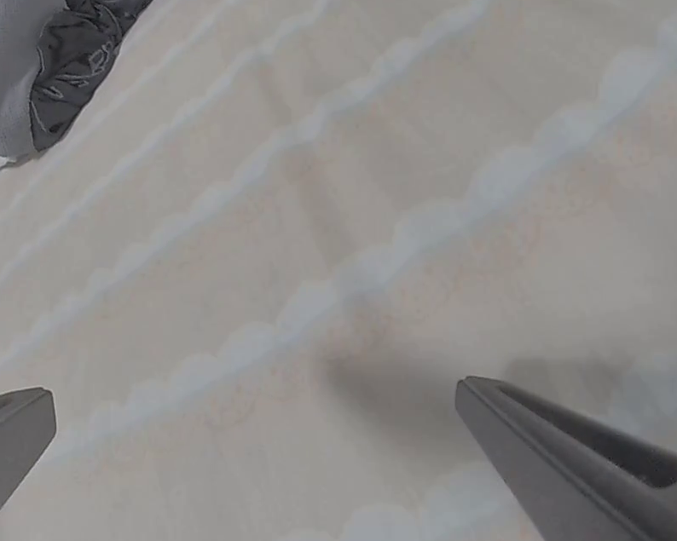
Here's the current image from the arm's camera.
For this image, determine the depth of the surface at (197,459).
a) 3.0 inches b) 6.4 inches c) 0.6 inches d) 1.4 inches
b)
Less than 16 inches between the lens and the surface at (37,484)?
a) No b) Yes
b)
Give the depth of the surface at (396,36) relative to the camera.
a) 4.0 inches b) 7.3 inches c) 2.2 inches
b)
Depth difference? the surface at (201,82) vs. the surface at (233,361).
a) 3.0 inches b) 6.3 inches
a)
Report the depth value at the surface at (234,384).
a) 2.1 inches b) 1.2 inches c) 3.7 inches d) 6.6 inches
d)
